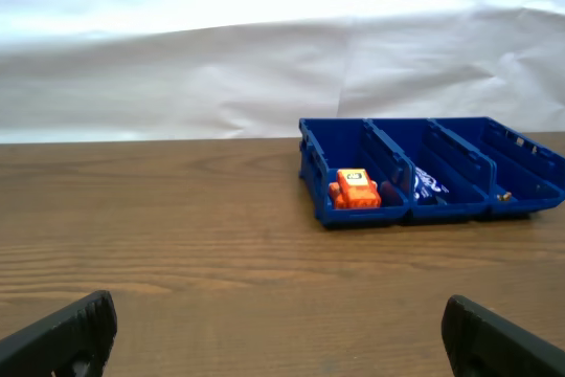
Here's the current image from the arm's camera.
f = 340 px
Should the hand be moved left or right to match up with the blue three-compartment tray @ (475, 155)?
right
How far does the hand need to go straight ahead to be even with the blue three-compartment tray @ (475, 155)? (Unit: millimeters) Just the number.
323
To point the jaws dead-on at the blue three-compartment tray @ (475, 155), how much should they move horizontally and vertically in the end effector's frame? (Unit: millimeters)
223 to the right, then 70 down
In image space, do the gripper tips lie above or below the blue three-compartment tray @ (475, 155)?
below
